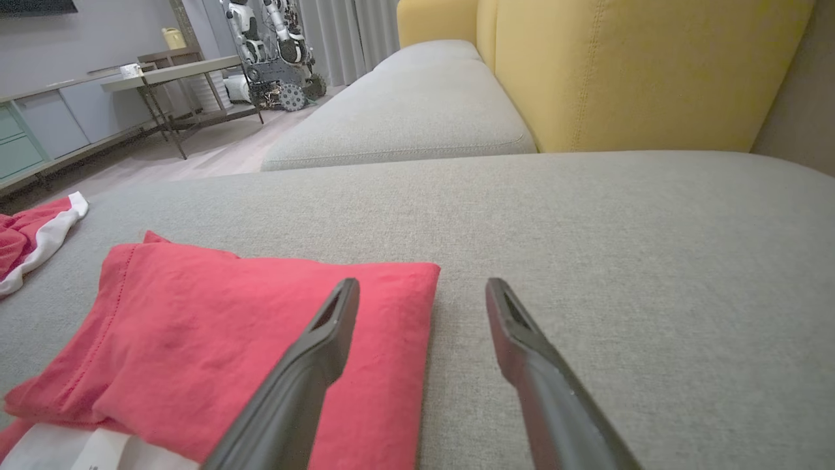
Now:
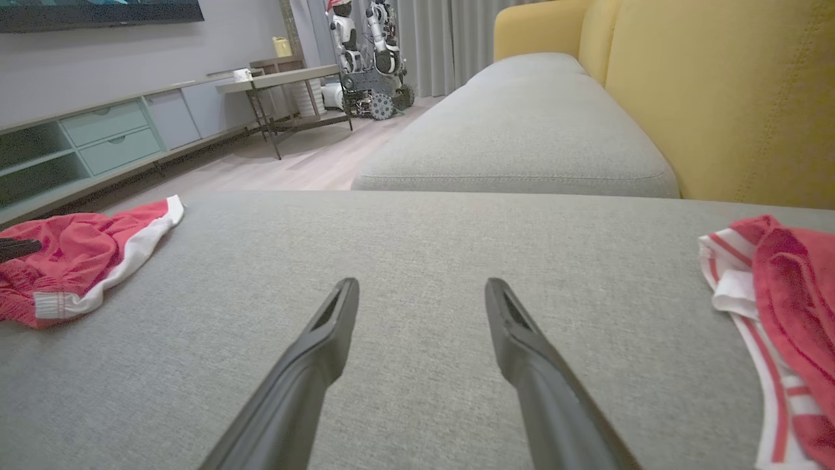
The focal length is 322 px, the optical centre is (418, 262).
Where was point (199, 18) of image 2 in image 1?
[71, 10]
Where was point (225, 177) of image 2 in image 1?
[124, 182]
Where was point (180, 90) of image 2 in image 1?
[58, 91]
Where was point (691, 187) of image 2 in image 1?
[545, 146]
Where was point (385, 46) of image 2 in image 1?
[288, 34]
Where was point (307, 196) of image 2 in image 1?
[213, 179]
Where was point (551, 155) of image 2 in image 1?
[434, 130]
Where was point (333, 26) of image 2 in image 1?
[229, 14]
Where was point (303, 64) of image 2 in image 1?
[200, 56]
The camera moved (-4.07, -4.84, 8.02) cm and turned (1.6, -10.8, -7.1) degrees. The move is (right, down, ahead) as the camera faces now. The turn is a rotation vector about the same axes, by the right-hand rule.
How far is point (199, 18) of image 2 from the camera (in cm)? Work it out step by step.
Match in image 1: (71, 10)
Lens distortion: too large to triangulate
Estimated depth ≈ 221.3 cm
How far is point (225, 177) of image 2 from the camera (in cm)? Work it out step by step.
Match in image 1: (124, 182)
Lens distortion: too large to triangulate
Estimated depth ≈ 186.0 cm
